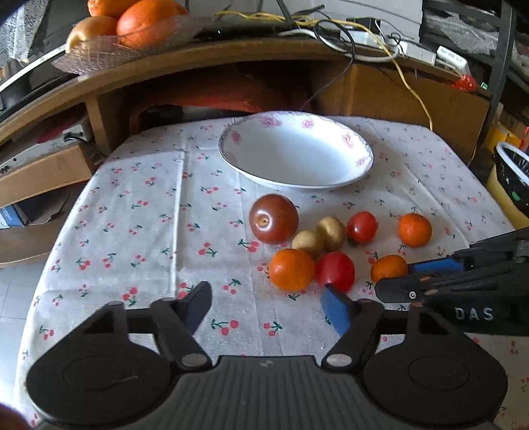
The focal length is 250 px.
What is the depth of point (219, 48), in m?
0.247
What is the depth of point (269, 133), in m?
0.326
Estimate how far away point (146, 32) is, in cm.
19.0
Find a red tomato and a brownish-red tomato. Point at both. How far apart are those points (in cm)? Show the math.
Red tomato: pixel (335, 268), depth ~ 16.7 cm
Brownish-red tomato: pixel (274, 218), depth ~ 19.1 cm
Gap in the image plane ~ 5.5 cm
Depth gap = 19.1 - 16.7 = 2.4 cm
Straight-line distance = sqrt(gap in the image plane**2 + depth gap**2) = sqrt(5.5**2 + 2.4**2) = 6.0 cm
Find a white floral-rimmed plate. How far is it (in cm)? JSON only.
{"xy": [283, 150], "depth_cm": 30.8}
